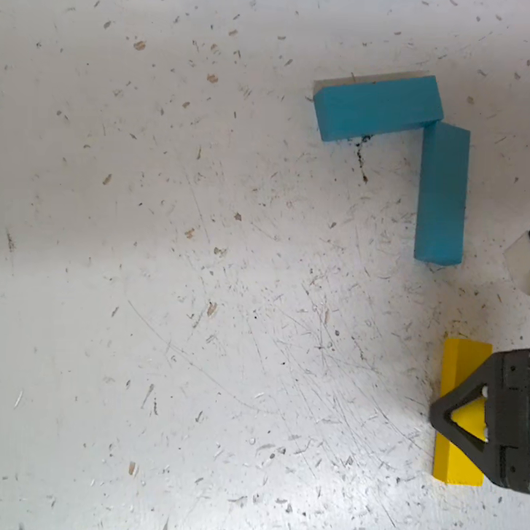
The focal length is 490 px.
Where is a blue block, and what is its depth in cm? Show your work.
Position in the image: (443, 142)
Edges: (437, 264), (447, 124)
Size in the image = sqrt((447 - 437)**2 + (264 - 124)**2) = 140 px
Real size ~ 9.2 cm
Distance = focal length * real size / size in the image = 490 * 9.2 / 140 = 32.2 cm
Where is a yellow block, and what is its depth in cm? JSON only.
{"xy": [458, 351], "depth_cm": 33.3}
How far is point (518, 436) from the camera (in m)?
0.245
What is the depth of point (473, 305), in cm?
35.8
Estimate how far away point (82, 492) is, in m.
0.263
